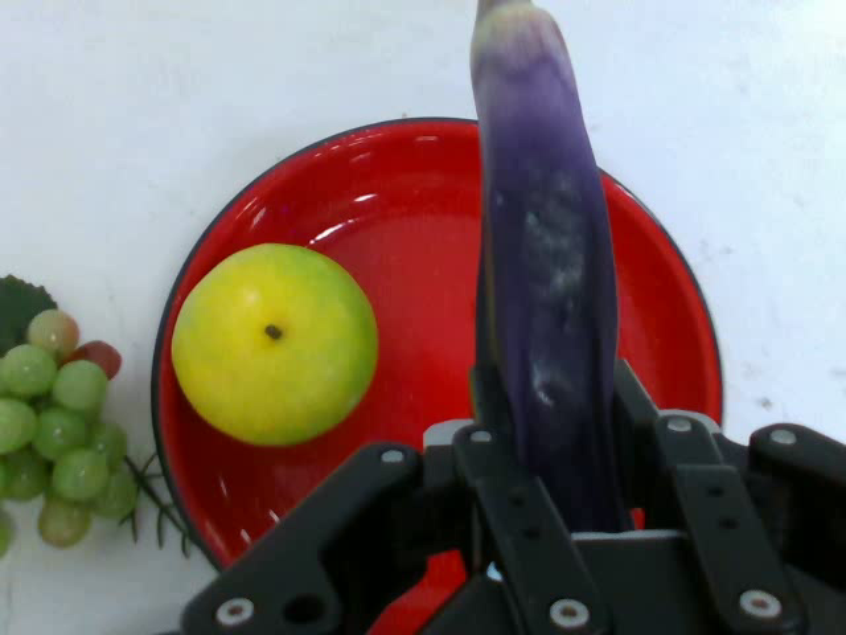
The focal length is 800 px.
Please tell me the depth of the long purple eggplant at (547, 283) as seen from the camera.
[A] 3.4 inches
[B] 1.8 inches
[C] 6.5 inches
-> C
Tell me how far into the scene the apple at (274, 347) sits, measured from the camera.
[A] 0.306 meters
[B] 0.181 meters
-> A
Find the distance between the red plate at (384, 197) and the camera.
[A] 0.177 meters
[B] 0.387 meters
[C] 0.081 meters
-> B
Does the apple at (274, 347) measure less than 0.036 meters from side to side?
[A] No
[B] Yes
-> A
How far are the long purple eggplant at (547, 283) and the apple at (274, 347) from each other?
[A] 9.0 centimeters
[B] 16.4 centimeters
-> B
